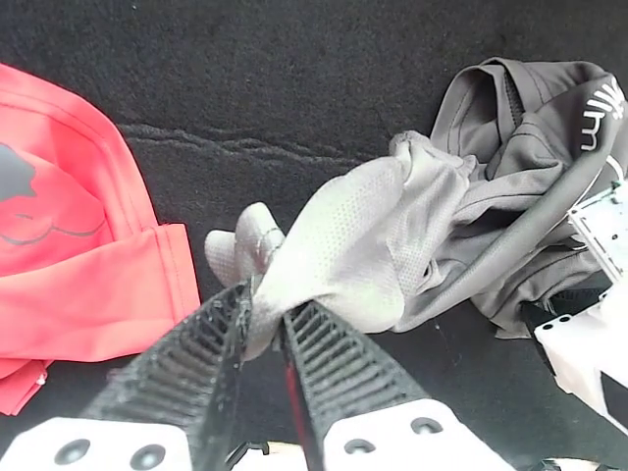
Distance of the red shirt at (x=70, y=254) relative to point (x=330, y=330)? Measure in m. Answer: 0.194 m
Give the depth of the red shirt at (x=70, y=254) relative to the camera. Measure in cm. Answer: 24.8 cm
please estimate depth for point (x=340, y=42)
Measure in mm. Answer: 289 mm
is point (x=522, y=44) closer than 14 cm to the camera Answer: no
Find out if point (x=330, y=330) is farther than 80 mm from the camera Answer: yes
